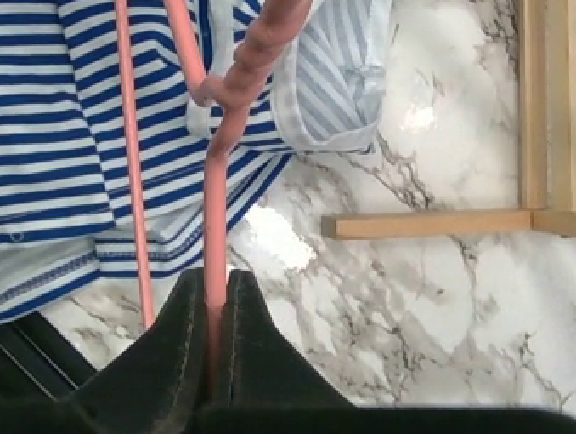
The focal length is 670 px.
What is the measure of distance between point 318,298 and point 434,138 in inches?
4.71

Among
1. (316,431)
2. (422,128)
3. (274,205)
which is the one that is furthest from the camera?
(422,128)

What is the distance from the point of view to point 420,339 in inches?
16.29

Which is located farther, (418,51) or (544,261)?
(544,261)

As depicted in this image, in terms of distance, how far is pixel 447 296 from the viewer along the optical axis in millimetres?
418

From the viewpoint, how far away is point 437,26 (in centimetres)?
40.6

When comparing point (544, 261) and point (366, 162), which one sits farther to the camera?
point (544, 261)

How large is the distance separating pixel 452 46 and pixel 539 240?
0.136 metres

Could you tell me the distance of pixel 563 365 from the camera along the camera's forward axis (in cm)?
44.7

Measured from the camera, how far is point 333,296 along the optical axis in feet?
1.295

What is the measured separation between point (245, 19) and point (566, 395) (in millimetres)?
323

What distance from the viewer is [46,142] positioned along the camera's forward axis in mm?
305

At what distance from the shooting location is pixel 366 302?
40.1cm

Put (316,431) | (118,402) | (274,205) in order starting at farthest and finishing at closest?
(274,205) → (118,402) → (316,431)

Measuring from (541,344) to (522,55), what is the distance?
0.184 metres

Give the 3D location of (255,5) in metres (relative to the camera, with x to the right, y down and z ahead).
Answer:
(-0.015, -0.099, 0.310)

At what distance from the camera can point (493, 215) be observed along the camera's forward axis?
0.398 meters

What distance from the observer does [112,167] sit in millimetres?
313

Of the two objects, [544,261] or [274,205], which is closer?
[274,205]

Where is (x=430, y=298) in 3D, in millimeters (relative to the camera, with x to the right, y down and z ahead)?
(87, 49, 414)

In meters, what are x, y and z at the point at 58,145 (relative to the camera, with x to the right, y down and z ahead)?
(-0.108, -0.034, 0.307)

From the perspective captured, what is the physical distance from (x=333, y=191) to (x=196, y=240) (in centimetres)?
9.9

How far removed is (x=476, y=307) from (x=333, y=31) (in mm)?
195
